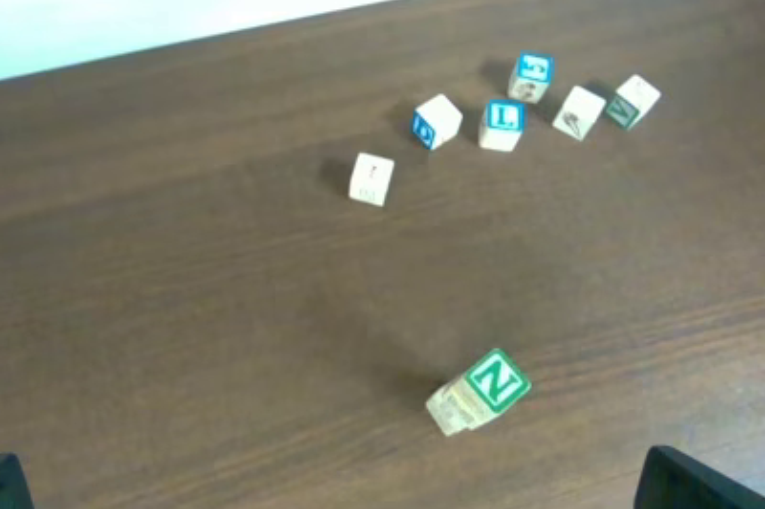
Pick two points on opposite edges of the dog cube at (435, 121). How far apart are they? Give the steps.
True span ≈ 4.1 cm
Opposite edges: (417, 137), (454, 106)
Span in pixels = √((454 - 417)² + (137 - 106)²) = 48 px
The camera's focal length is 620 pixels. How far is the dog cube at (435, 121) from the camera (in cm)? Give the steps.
Depth = focal length × true span / span in pixels = 620 × 4.1 / 48 = 53.0 cm
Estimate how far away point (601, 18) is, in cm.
63.6
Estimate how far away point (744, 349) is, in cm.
50.2
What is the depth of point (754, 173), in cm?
56.8
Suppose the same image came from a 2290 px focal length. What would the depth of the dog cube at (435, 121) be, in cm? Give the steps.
Depth = focal length × true span / span in pixels = 2290 × 4.1 / 48 = 195.6 cm
